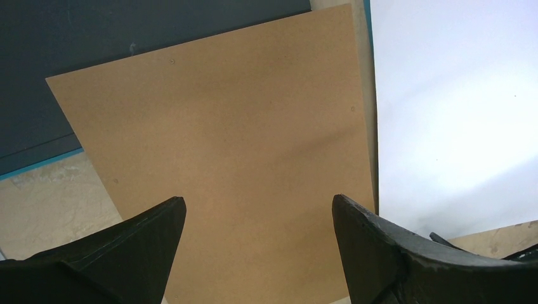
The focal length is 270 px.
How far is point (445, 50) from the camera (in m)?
0.361
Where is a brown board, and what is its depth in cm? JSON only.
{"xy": [217, 120], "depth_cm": 29.2}
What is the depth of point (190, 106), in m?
0.283
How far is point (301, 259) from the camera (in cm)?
38.1
